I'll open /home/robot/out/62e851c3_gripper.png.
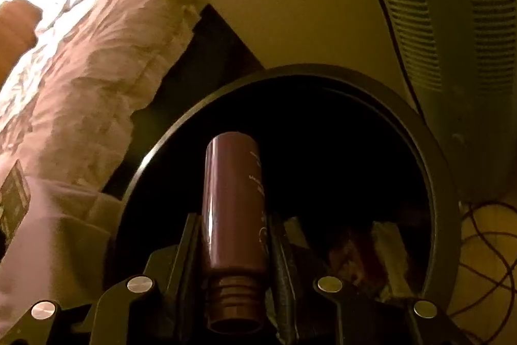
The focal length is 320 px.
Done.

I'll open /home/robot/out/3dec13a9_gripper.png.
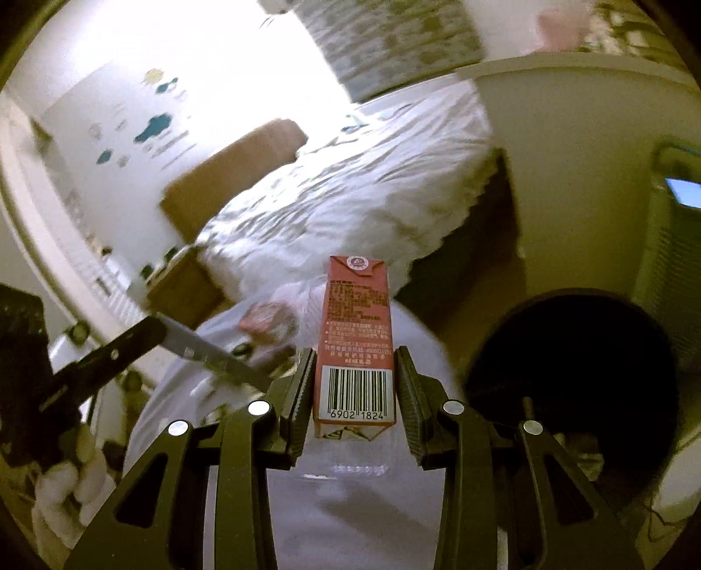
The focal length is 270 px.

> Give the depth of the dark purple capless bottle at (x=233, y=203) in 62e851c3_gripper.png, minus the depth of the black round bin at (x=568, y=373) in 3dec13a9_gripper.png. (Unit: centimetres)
-18.0
